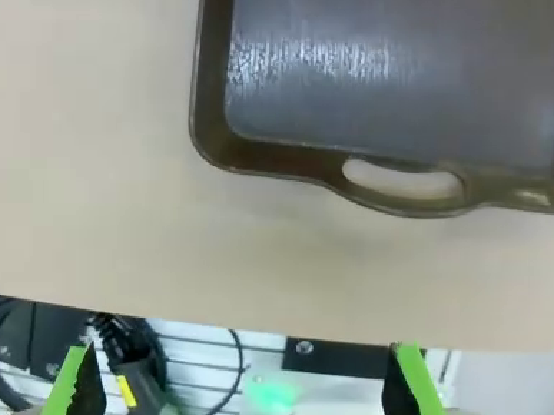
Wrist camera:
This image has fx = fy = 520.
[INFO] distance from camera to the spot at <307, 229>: 14.3 inches
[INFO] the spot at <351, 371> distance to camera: 21.3 inches
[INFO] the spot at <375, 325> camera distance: 15.0 inches
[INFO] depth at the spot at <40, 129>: 13.6 inches
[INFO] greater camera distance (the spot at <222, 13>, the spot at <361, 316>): the spot at <361, 316>
